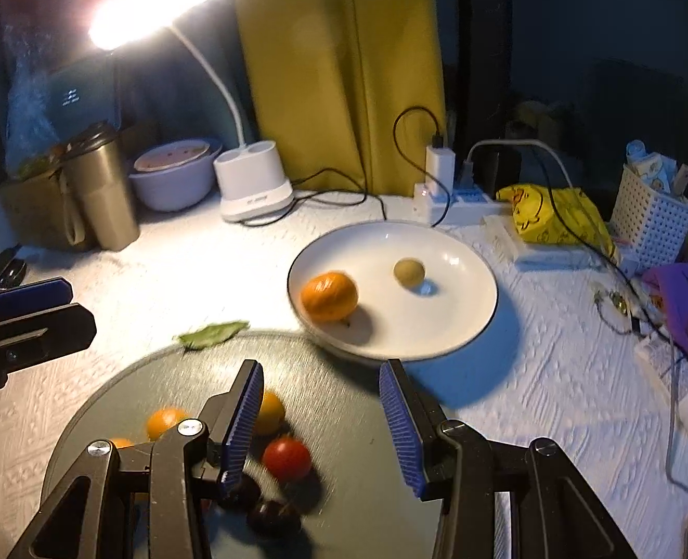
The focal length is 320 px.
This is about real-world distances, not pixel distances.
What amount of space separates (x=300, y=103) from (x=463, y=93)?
9.29 inches

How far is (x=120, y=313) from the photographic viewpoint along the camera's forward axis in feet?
0.878

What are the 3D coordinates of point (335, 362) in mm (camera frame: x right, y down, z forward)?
(-6, 60, 230)

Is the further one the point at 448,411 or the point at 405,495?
the point at 448,411

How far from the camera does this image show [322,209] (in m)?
0.422

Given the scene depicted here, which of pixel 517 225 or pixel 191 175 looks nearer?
pixel 517 225

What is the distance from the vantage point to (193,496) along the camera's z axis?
5.3 centimetres

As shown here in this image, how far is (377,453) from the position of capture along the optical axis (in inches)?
6.85

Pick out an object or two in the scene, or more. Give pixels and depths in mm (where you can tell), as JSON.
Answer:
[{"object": "white basket", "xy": [649, 211]}, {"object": "tomato", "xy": [286, 457], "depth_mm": 151}, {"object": "yellow bag", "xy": [581, 213], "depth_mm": 284}, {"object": "plate", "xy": [454, 313], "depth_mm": 259}, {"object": "tray", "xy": [118, 385], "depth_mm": 203}]

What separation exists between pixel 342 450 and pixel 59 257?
48.6cm

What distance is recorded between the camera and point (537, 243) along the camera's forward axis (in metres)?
0.304

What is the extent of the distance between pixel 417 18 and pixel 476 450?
378 millimetres

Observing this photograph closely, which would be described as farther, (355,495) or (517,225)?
(517,225)

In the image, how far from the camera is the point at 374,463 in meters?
0.168

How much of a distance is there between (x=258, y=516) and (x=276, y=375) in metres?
0.108

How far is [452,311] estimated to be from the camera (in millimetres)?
261

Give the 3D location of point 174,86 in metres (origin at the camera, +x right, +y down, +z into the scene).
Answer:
(-0.277, -0.327, 0.410)

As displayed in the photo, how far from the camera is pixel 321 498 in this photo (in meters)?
0.152
